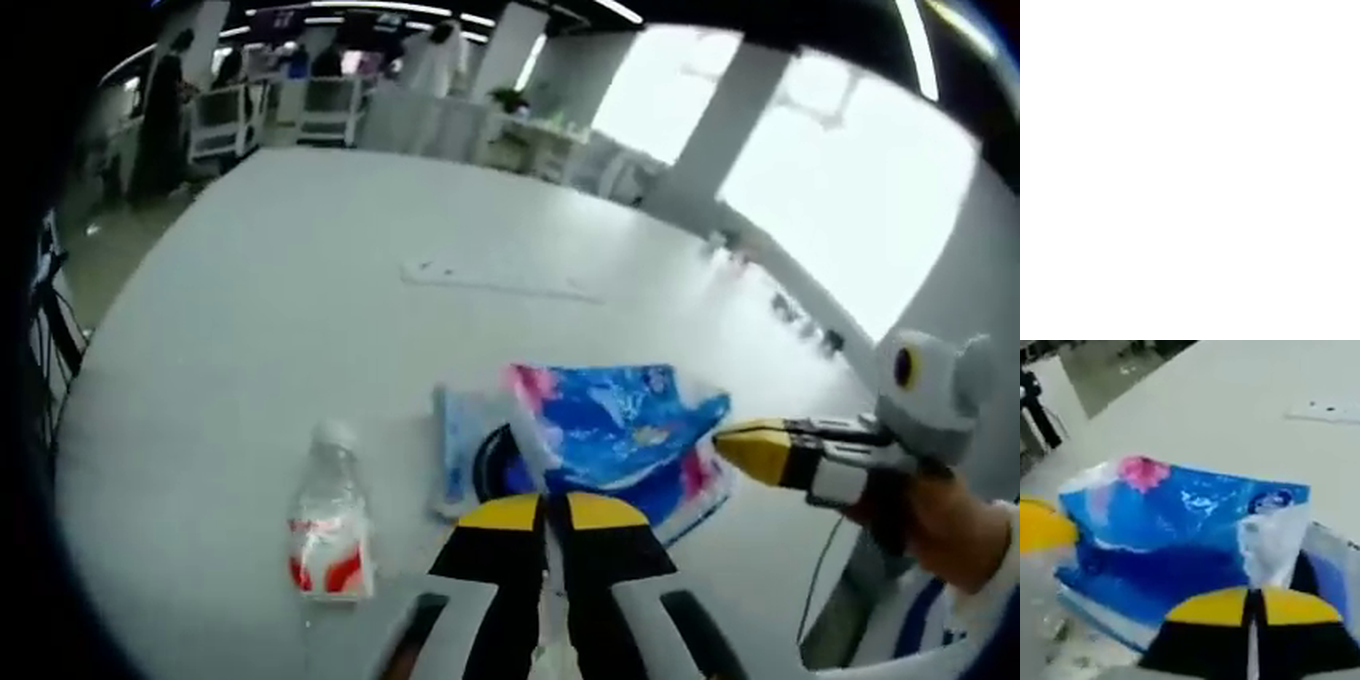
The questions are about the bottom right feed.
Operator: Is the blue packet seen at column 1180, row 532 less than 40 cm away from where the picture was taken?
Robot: Yep
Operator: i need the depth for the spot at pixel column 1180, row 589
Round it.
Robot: It's roughly 16 cm from the lens.
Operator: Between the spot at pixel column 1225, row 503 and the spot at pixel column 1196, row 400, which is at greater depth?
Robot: The spot at pixel column 1196, row 400 sits farther back.
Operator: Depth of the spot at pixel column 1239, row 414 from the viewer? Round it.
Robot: I'd estimate 49 cm.
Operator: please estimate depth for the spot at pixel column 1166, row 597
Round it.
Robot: Maybe 16 cm.
